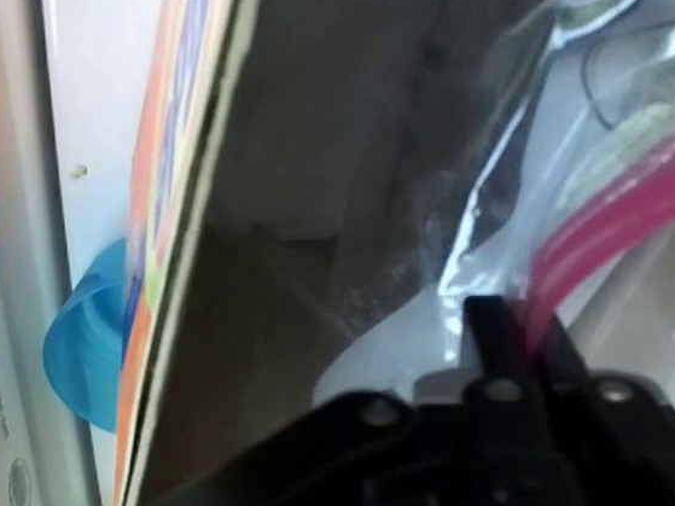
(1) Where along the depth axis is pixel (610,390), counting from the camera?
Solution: 12.7 centimetres
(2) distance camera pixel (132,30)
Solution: 34.5 centimetres
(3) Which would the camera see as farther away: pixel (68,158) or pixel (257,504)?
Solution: Pixel (68,158)
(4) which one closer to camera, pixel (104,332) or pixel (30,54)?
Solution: Pixel (30,54)
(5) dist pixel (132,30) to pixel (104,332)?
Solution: 14.0 centimetres
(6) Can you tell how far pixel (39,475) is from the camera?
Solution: 48.7 centimetres
